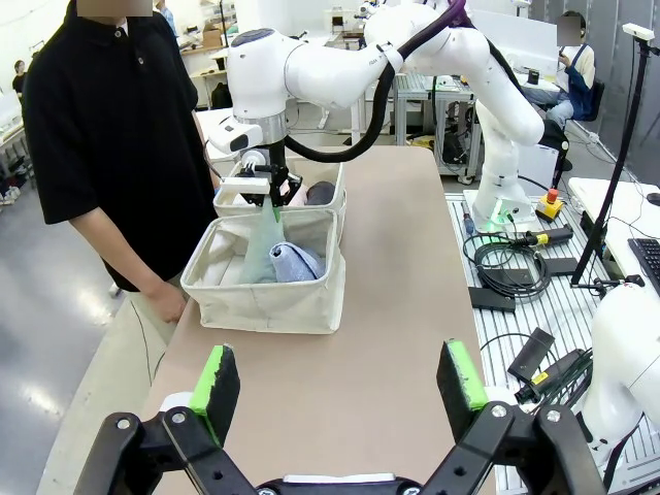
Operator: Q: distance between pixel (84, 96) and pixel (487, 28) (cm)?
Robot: 258.4 cm
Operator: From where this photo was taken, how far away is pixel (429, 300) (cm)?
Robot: 72.8 cm
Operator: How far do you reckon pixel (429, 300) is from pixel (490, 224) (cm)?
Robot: 50.9 cm
